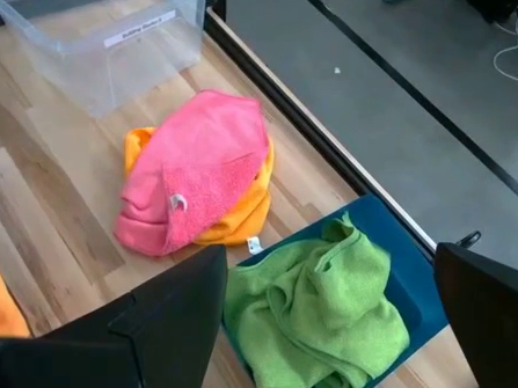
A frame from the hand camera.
Tell me if the pink towel at (198, 163) would slide into a 300 mm opening without touching the sides.
Answer: yes
Which object lies further away from the lens, the lime green towel at (314, 323) or the blue bin at (413, 297)?
Answer: the blue bin
